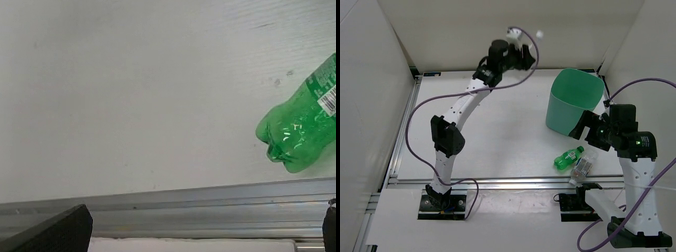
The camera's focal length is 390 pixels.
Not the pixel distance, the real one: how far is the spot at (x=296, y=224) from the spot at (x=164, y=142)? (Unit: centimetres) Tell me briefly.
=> I'd say 17.5 centimeters.
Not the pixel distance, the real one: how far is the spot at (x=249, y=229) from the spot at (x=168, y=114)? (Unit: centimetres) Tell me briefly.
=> I'd say 16.0 centimeters.
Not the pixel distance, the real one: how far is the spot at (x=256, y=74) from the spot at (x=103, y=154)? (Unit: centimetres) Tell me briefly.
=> I'd say 22.3 centimeters.
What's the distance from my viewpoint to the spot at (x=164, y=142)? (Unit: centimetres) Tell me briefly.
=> The camera is 45.7 centimeters from the spot at (x=164, y=142).
